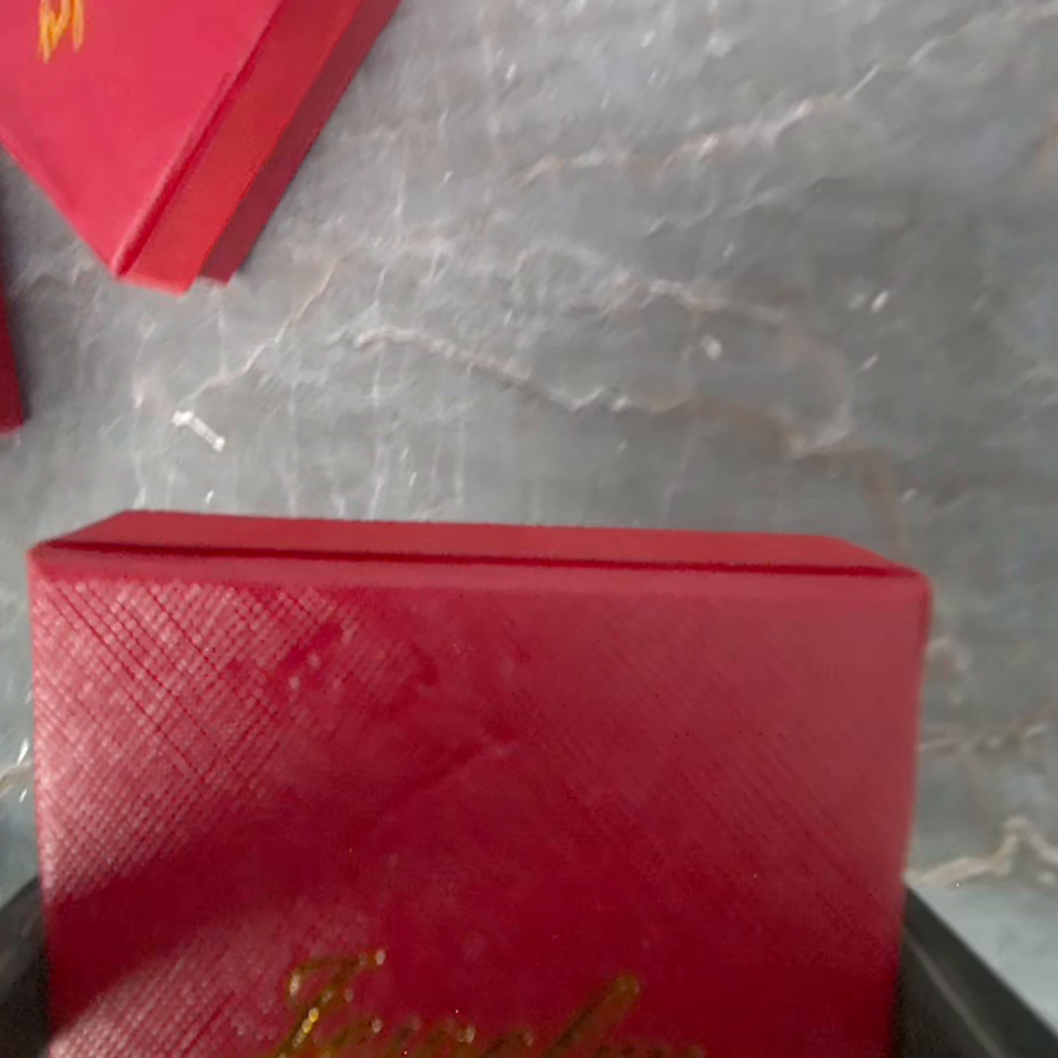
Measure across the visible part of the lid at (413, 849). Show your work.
Real span ≈ 7.8 cm
Opposite edges: (39, 849), (906, 849)
Span in the image = 906 - 39 = 867 px
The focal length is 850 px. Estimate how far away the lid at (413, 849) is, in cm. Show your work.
Distance = focal length * real span / span in the image = 850 * 7.8 / 867 = 7.6 cm
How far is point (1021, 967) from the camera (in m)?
0.14
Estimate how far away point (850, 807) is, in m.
0.07
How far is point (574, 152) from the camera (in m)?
0.16
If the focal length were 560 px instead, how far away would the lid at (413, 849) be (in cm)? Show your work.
Distance = focal length * real span / span in the image = 560 * 7.8 / 867 = 5.0 cm
